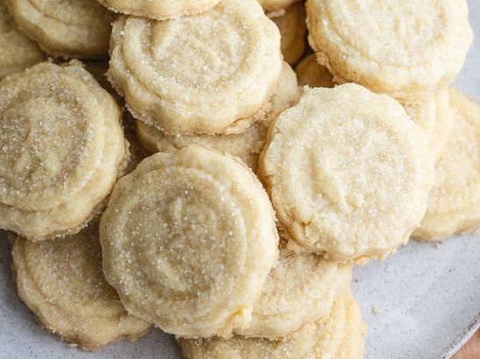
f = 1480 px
the sugar cookie at (x=189, y=241) aperture needed: 2.2 inches
